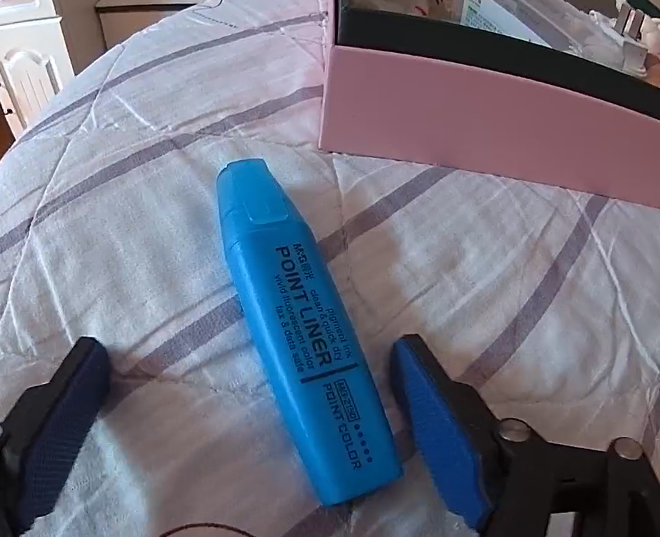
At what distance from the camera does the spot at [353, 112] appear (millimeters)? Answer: 153 millimeters
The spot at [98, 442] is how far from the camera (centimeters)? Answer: 9.4 centimeters
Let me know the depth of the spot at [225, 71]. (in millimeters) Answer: 187 millimeters
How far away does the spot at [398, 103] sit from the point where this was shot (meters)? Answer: 0.149 meters
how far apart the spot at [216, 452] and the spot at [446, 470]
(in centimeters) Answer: 5.4 centimeters
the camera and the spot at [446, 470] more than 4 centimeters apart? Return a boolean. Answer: True
